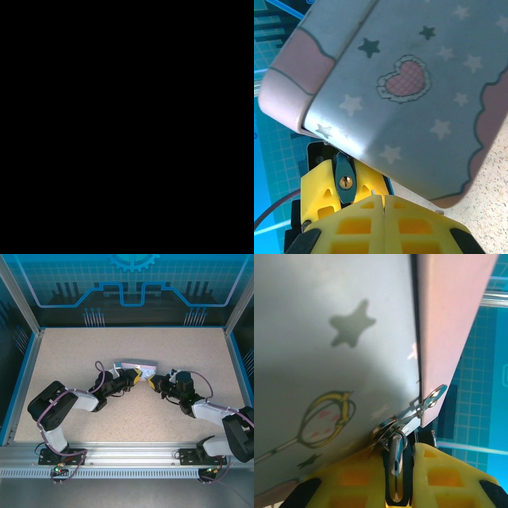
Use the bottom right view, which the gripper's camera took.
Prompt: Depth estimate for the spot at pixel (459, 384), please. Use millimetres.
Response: It's about 658mm away.

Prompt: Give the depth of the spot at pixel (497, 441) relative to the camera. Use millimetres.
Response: Roughly 611mm.

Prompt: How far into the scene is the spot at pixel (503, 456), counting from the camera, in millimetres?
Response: About 602mm.

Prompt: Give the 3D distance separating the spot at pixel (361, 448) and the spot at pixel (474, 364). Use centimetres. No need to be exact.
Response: Just about 66cm.

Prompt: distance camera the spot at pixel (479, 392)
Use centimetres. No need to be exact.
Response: It's about 64cm away.

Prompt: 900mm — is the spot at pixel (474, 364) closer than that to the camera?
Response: Yes

